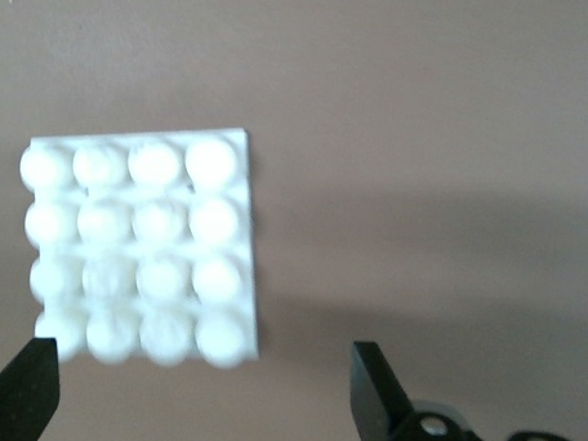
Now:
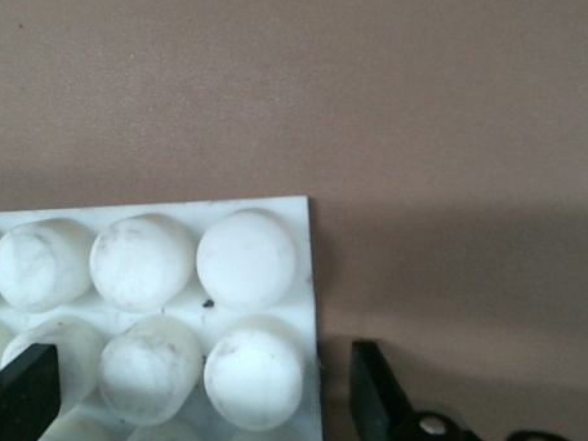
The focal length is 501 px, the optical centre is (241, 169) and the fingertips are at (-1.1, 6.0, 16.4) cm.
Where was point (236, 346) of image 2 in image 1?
[205, 206]
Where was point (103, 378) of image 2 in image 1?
[135, 223]
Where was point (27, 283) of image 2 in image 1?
[93, 174]
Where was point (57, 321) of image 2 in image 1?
[109, 198]
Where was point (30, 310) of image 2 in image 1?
[95, 188]
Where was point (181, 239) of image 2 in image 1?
[176, 150]
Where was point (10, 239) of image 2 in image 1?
[84, 149]
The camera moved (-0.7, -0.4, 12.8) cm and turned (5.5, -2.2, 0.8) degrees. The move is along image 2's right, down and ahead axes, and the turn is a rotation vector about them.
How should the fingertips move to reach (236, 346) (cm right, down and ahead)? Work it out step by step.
In image 1: (205, 206)
Lens distortion: small
Corrected for the turn = (205, 206) rotated by (-5.5, 2.2, -0.8) degrees = (225, 255)
Parallax in y = 255 - 346 = -91 px
Pixels from centre = 255 - 169 = 86 px
Depth = (focal length * move down - pixels from centre * move ahead) / parallax = (501 * (-0.4) - 86 * 12.8) / (-91) = (-200.4 - 1100.8) / (-91) = -1301.2 / (-91) = 14.3 cm
Right of the camera = (x - centre x) * depth / focal length = (236 - 241) * 14.3 / 501 = -0.1 cm
Down from the camera = (y - centre y) * depth / focal length = (346 - 169) * 14.3 / 501 = 5.1 cm
From the fingertips = (right, down, depth) - fingertips = (-0.1, 5.1, 14.3) - (-1.1, 6.0, 16.4) = (1.0, -0.9, -2.1) cm
Between the fingers? maybe
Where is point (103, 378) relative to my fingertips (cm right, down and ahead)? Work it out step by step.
In image 1: (135, 223)
Lens distortion: small
Corrected for the turn = (135, 223) rotated by (-5.5, 2.2, -0.8) degrees = (155, 273)
Parallax in y = 273 - 378 = -105 px
Pixels from centre = 273 - 169 = 104 px
Depth = (focal length * move down - pixels from centre * move ahead) / parallax = (501 * (-0.4) - 104 * 12.8) / (-105) = (-200.4 - 1331.2) / (-105) = -1531.6 / (-105) = 14.6 cm
Right of the camera = (x - centre x) * depth / focal length = (103 - 241) * 14.6 / 501 = -4.0 cm
Down from the camera = (y - centre y) * depth / focal length = (378 - 169) * 14.6 / 501 = 6.1 cm
From the fingertips = (right, down, depth) - fingertips = (-4.0, 6.1, 14.6) - (-1.1, 6.0, 16.4) = (-2.9, 0.1, -1.8) cm
Between the fingers? maybe
